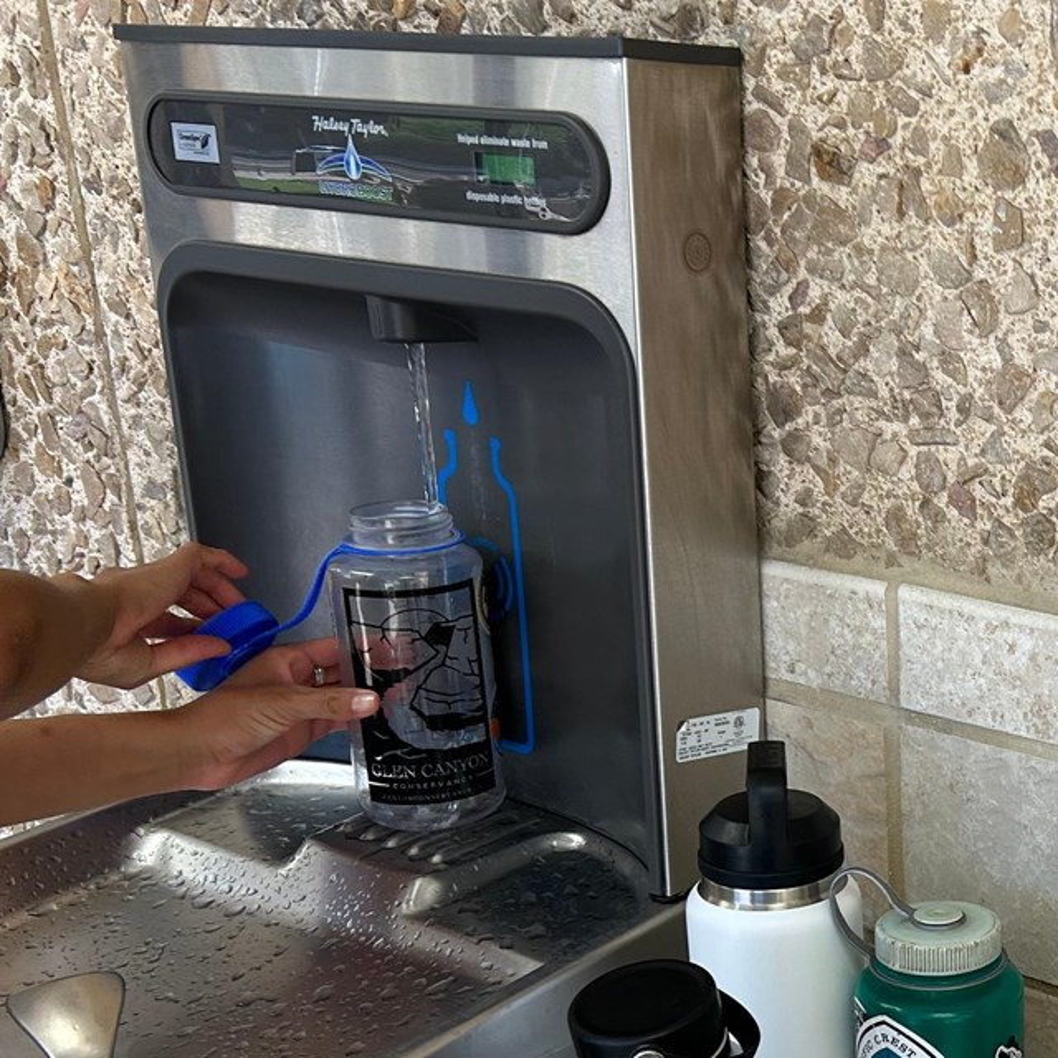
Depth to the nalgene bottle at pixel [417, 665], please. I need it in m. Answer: approximately 1.61 metres
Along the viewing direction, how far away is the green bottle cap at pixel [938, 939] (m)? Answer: approximately 1.29 metres
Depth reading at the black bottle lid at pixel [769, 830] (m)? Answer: approximately 1.32 metres
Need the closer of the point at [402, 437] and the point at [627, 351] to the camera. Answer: the point at [627, 351]
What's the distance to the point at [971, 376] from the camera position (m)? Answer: approximately 1.40 metres
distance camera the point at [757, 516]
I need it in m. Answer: approximately 1.52 metres
